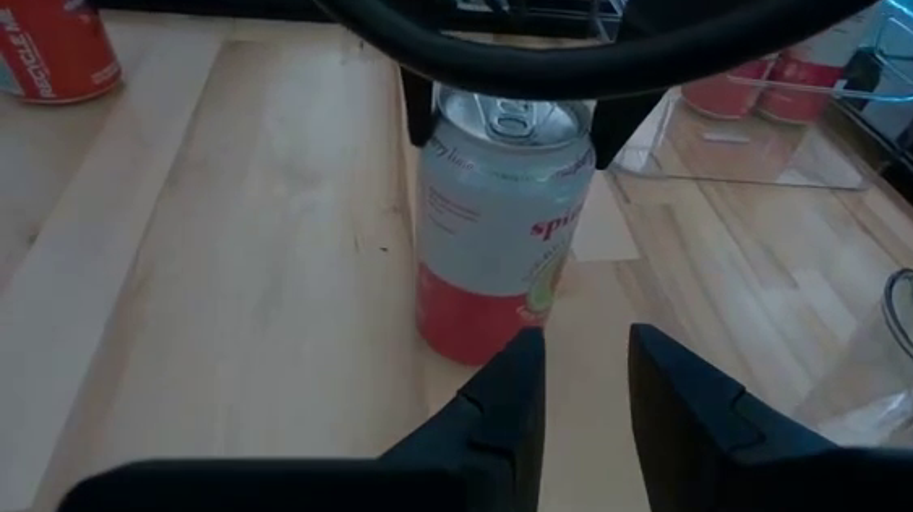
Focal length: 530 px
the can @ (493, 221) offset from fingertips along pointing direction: 77 mm
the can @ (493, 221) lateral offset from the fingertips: left 21 mm
